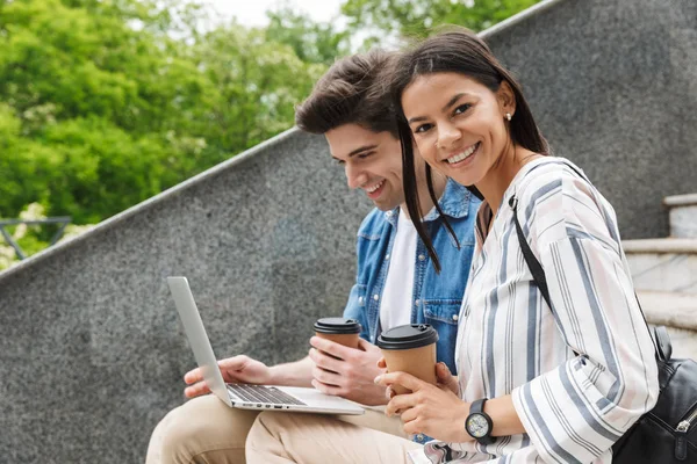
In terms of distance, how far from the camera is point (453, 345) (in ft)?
6.97

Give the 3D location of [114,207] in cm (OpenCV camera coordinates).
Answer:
(-568, -61, 1716)

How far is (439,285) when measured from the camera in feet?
7.21

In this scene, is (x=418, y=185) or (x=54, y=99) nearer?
(x=418, y=185)

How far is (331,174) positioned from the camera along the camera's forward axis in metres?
3.35

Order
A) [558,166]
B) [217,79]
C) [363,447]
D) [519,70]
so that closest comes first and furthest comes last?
[558,166]
[363,447]
[519,70]
[217,79]

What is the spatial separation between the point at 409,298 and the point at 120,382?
4.95 feet

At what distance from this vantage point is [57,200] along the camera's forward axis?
52.2 feet

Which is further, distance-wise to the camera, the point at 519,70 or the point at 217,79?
the point at 217,79

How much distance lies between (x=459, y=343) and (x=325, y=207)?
191 centimetres

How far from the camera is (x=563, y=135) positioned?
3.75m

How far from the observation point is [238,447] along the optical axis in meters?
2.04

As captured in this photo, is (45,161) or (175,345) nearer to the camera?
(175,345)

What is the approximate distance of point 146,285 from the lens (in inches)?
123

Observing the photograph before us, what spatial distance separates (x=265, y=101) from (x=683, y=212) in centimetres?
1913

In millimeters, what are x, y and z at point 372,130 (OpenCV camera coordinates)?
(79, -338, 2354)

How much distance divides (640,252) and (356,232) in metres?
1.32

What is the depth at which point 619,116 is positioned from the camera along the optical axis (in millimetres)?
3834

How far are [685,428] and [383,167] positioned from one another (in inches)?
53.6

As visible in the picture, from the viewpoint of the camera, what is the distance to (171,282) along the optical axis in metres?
2.08

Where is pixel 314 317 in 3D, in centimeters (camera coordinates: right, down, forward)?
(-16, 40, 333)

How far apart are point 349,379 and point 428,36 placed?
97 centimetres

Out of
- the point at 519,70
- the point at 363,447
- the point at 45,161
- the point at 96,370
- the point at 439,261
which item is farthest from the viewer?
the point at 45,161
